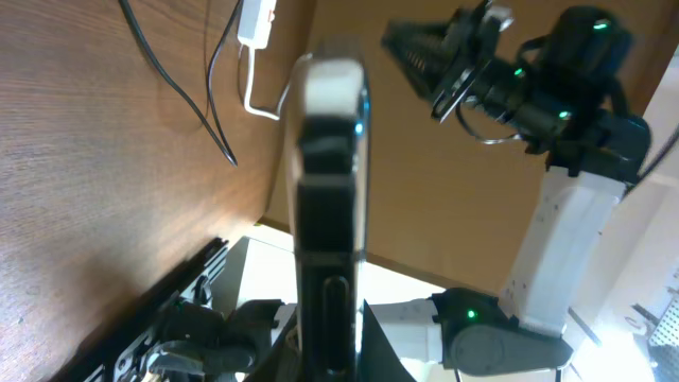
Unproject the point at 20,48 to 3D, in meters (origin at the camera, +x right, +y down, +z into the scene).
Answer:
(-0.181, -0.081, 0.193)

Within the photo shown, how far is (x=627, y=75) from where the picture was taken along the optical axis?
742 mm

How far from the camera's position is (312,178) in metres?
0.05

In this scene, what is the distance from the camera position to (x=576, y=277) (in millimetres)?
362

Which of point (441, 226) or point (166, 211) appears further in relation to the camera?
point (441, 226)

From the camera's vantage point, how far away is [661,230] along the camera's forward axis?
218.9 centimetres

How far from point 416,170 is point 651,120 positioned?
1.93 m

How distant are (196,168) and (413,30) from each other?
0.31 meters

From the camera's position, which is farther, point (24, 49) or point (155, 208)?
point (155, 208)

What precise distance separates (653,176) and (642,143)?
8.018ft

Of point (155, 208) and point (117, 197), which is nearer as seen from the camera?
point (117, 197)

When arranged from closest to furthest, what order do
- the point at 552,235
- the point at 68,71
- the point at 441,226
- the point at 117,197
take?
the point at 68,71 < the point at 117,197 < the point at 552,235 < the point at 441,226

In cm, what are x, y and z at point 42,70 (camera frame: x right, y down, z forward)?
(-18.2, -7.4, 20.8)

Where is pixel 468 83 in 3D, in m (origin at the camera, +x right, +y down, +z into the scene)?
(0.127, -0.107, 0.339)

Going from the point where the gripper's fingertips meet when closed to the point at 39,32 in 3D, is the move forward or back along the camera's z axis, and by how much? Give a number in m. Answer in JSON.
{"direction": "forward", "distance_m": 0.105}

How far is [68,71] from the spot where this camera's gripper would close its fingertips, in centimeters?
24.9

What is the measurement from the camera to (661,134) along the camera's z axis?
1926mm

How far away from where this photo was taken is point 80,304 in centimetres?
30.2

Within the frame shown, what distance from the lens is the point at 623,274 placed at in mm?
2393

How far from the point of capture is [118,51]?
0.859ft

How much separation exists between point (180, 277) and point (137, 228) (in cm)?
15.5

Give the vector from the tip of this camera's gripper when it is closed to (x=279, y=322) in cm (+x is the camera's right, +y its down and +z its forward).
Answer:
(-7.0, 11.8, 30.6)

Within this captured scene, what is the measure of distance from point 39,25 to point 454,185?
31.32 inches

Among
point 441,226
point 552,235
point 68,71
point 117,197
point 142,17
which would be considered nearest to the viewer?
point 68,71

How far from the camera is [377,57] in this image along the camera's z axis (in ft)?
2.64

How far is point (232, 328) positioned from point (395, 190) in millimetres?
561

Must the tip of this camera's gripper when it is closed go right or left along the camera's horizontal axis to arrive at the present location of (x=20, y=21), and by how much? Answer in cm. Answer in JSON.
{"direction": "left", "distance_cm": 17.6}
